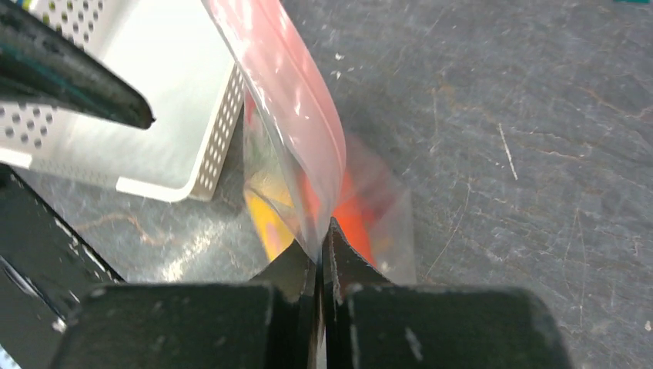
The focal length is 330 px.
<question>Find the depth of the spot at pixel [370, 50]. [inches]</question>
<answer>16.2</answer>
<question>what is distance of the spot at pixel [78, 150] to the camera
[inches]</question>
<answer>14.6</answer>
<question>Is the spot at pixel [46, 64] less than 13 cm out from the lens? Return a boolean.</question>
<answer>True</answer>
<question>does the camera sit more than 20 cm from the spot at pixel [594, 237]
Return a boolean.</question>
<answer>True</answer>
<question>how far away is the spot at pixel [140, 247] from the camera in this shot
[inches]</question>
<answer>14.0</answer>
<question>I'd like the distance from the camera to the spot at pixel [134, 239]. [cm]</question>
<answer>35.6</answer>
